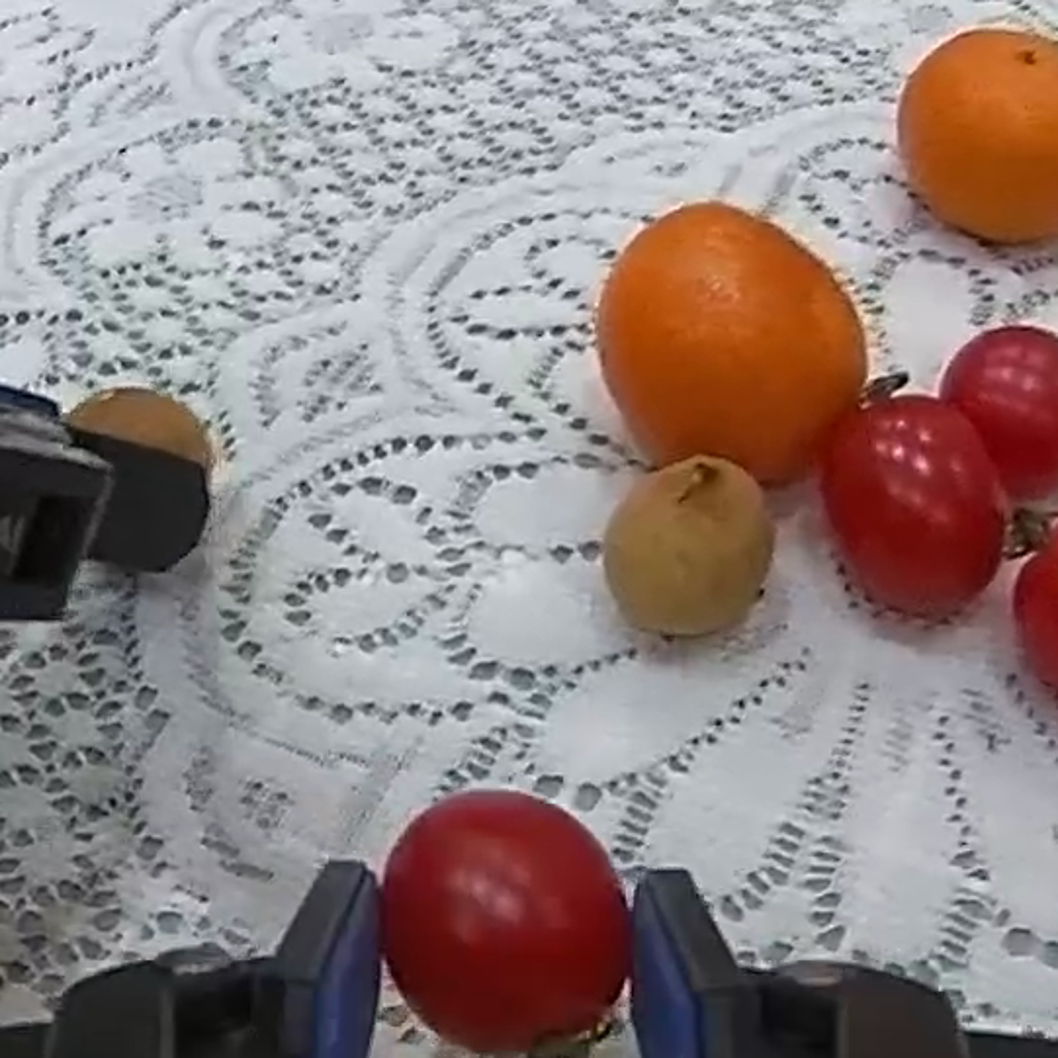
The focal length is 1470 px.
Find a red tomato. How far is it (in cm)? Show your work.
Position in the image: (505, 912)
Edges: (501, 792), (508, 1052)
Span in pixels = √((508 − 501)² + (1052 − 792)²) = 260 px
Actual span ≈ 2.7 cm
Depth = focal length × actual span ÷ span in pixels = 1470 × 2.7 ÷ 260 = 15.3 cm
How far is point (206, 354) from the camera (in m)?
0.276
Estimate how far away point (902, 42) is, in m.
0.341
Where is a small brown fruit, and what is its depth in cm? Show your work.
Position in the image: (689, 540)
Edges: (688, 458), (688, 636)
Span in pixels = 636 − 458 = 178 px
Actual span ≈ 2.7 cm
Depth = focal length × actual span ÷ span in pixels = 1470 × 2.7 ÷ 178 = 22.3 cm
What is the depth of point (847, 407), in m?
0.230
